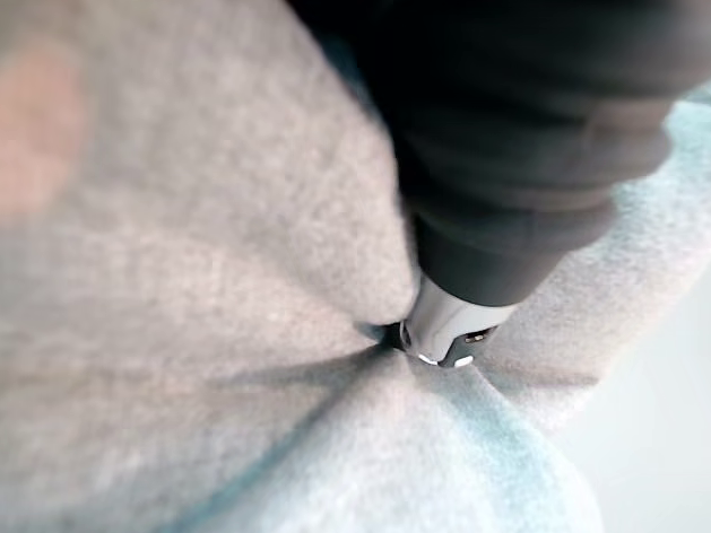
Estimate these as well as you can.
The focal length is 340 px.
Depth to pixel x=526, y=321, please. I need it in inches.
It's roughly 3.4in from the lens.
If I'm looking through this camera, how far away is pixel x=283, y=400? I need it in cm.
It's 6.2cm away.
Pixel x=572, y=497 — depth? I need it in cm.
Somewhere near 7.9cm.
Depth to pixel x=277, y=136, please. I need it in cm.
I'd say 4.5cm.
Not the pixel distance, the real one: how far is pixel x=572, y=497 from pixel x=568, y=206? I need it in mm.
About 70mm.
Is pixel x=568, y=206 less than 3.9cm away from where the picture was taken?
No
